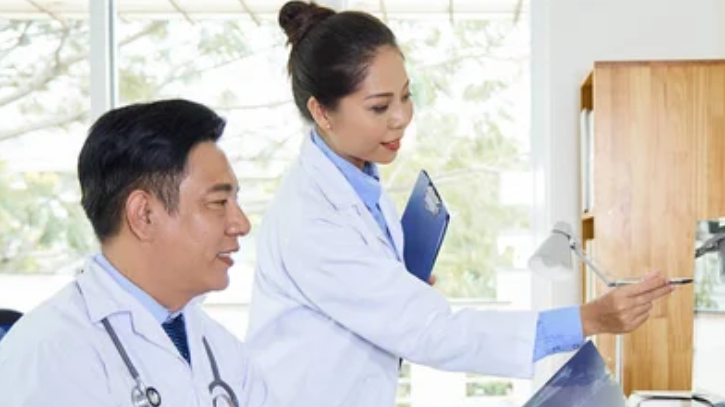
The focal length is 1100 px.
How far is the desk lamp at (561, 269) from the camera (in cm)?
218.9
